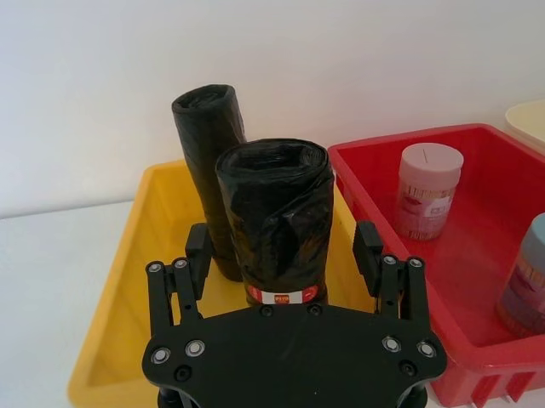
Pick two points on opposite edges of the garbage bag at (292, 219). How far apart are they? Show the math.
Actual span ≈ 4.7 cm
Opposite edges: (229, 223), (332, 218)
Span in the image = √((332 - 229)² + (223 - 218)²) = 103 px
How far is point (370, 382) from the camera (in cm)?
8.1
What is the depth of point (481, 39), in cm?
38.0
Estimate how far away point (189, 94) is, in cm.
23.3
